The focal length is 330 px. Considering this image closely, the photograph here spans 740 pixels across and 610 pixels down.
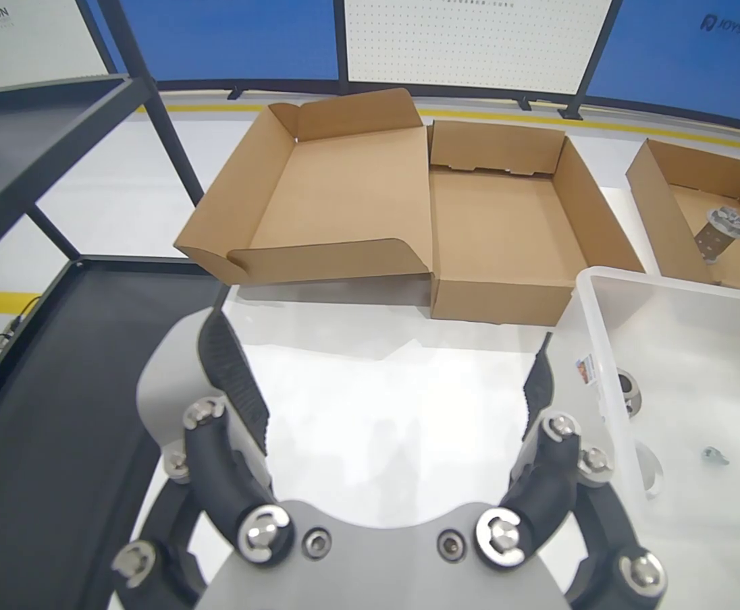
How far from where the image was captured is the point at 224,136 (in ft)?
5.469

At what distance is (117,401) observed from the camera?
47.8 cm

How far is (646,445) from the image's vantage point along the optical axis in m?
0.270

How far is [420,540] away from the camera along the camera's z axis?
5.9cm

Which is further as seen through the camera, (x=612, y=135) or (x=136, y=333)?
(x=612, y=135)

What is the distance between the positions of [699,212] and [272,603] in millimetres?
700

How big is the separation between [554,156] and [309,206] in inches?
15.25

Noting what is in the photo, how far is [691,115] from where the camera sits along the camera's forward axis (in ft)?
5.953

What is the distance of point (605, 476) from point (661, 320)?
0.320 meters

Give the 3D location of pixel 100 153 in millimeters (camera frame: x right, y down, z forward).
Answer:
(-1338, -755, 1559)

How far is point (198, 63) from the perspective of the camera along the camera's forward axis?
1776mm

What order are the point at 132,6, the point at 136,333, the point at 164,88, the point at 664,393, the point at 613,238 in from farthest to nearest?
1. the point at 164,88
2. the point at 132,6
3. the point at 136,333
4. the point at 613,238
5. the point at 664,393

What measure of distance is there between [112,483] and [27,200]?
1.191 feet

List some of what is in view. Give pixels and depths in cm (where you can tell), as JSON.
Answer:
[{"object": "panels", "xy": [461, 24], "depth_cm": 163.7}, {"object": "small sticker", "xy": [586, 370]}, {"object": "bench", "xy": [375, 420], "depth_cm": 28.6}]

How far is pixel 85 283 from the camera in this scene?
632mm

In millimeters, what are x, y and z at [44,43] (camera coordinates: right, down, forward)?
(-1718, -1385, 1550)

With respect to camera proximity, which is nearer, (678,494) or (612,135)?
(678,494)

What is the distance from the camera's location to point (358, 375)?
1.023 ft
